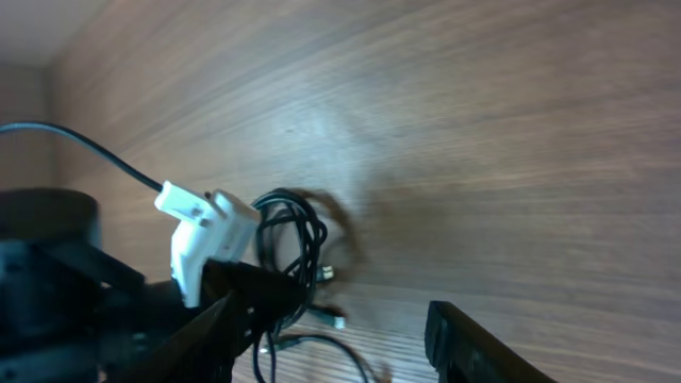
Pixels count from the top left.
What distance is there between the spot at (201, 186) and the spot at (76, 260) in cm? Round it.
Answer: 31 centimeters
Please tell me the depth of the spot at (201, 186) as seen from the camera. [cm] Round it.
Answer: 47 centimeters
Of the spot at (100, 118) and the spot at (422, 325), which one is farther from the camera?
Answer: The spot at (100, 118)
Given the spot at (317, 294) and the spot at (431, 87), return the one farther from the camera.
Answer: The spot at (317, 294)
Looking at this photo, what's the depth of the spot at (76, 260) in cm? Round it.
Answer: 17 centimeters
Camera-to-spot at (363, 21) range in cm? Round it.
Answer: 31 centimeters
